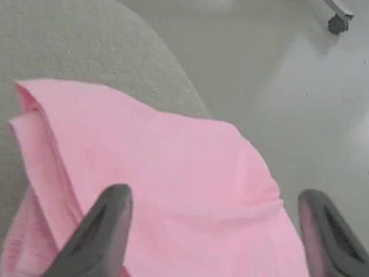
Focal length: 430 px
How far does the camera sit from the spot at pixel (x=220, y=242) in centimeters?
20.4

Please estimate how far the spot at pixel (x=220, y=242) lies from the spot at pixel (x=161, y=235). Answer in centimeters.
3.3

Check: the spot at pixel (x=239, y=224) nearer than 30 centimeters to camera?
Yes

